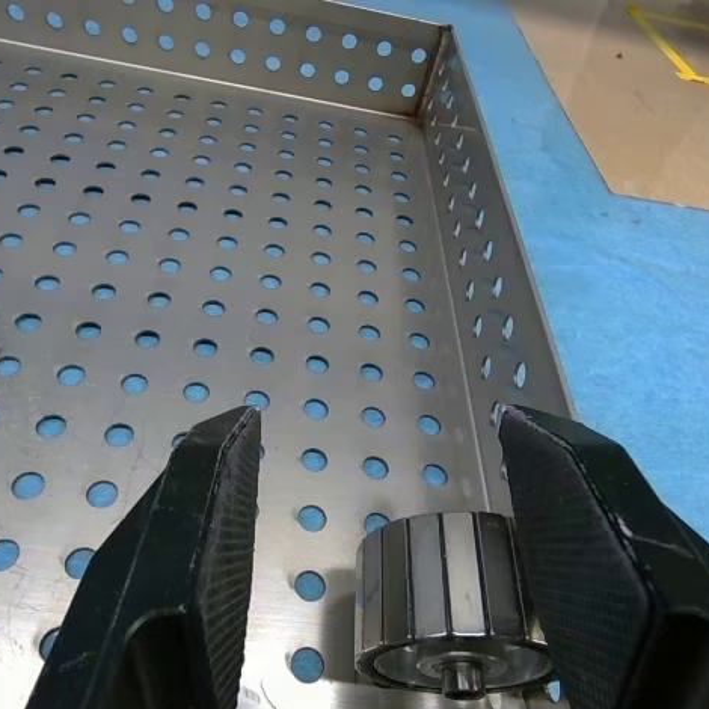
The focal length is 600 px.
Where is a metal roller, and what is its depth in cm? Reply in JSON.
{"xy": [444, 626], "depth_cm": 9.6}
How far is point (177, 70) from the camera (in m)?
0.260
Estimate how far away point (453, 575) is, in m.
0.102
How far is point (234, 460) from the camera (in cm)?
8.4
